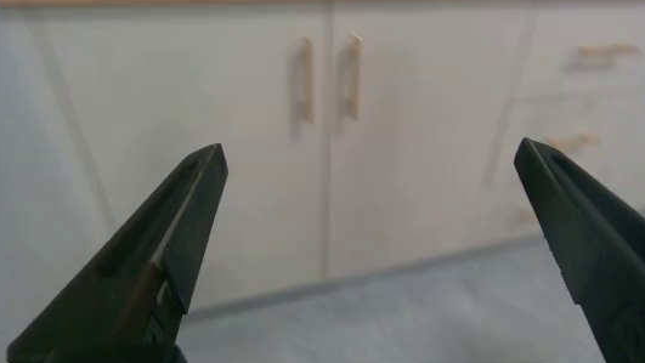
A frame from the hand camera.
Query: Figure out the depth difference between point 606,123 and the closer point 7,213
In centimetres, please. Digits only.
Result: 46.9
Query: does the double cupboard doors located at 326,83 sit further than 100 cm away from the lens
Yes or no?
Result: no
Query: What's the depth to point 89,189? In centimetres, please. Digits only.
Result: 67.2
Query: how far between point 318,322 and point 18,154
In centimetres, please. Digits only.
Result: 71.4
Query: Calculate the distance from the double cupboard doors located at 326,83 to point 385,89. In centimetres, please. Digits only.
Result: 11.7
